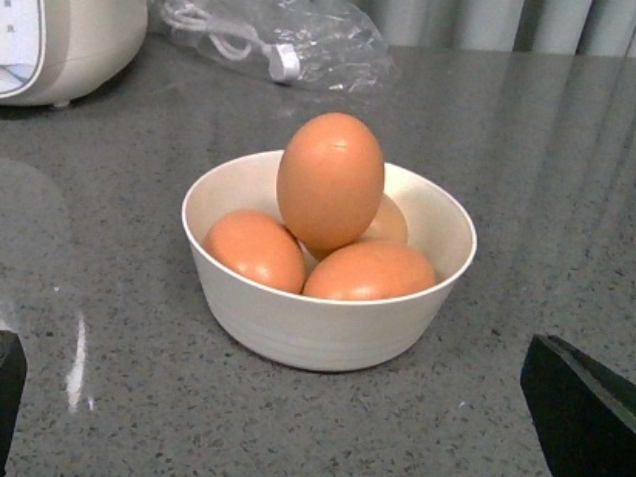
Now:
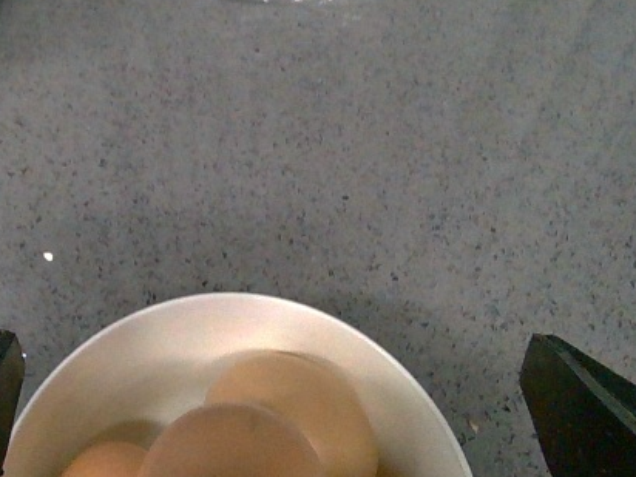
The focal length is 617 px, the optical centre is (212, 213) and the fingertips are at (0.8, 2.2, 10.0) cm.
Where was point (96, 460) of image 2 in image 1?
[232, 219]
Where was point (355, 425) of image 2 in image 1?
[395, 221]
